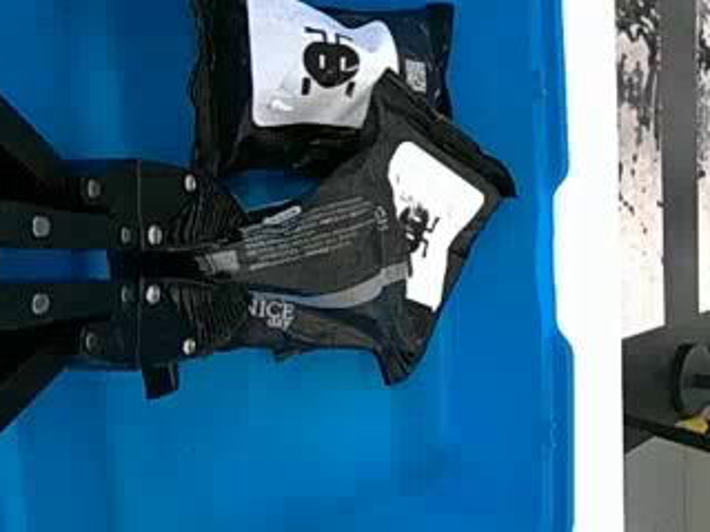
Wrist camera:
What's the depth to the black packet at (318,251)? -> Around 19.2 cm.
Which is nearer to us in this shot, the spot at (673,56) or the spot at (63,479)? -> That's the spot at (63,479).
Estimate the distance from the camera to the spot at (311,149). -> Looks like 21.4 cm.
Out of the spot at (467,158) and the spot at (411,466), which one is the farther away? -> The spot at (411,466) is deeper.
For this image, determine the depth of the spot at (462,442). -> Roughly 27.6 cm.
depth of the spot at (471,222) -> That's 22.6 cm.
